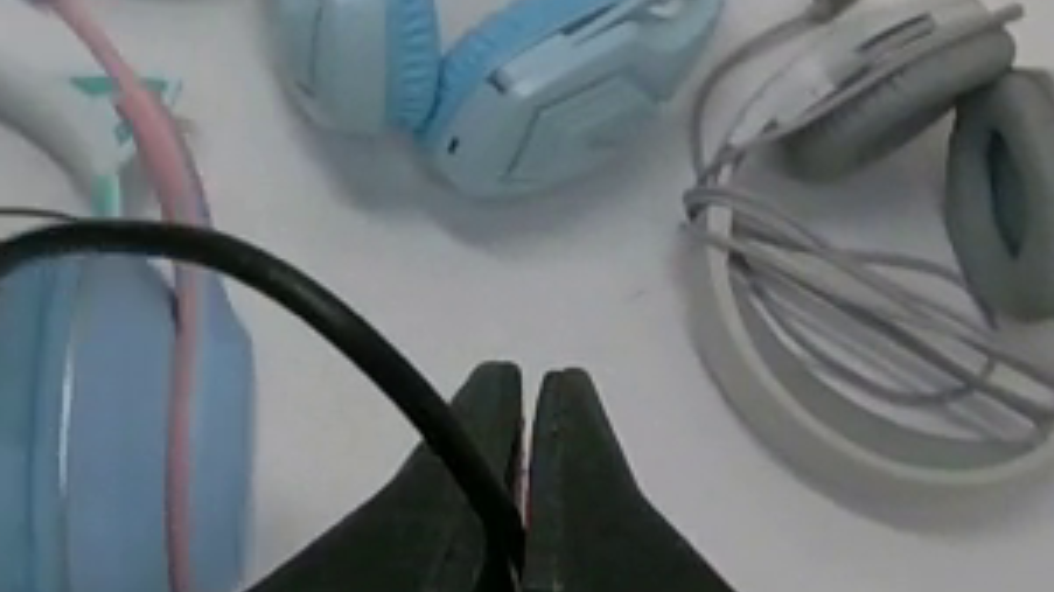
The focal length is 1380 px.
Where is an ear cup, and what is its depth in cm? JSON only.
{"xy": [1024, 180], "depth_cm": 59.6}
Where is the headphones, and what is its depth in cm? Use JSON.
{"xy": [509, 110], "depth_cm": 52.1}
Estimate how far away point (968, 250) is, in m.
0.64
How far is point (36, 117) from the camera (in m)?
0.53
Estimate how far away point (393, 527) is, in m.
0.10
